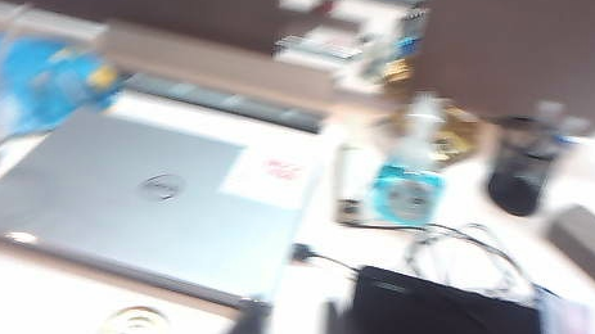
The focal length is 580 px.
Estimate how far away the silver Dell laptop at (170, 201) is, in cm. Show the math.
Physical size ≈ 32.1 cm
Opposite edges: (23, 160), (292, 235)
Size in pixels = √((292 − 23)² + (235 − 160)²) = 279 px
Distance = focal length × physical size / size in pixels = 580 × 32.1 / 279 = 66.7 cm
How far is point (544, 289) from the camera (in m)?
0.64
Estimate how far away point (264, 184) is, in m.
0.70
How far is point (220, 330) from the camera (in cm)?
54.8
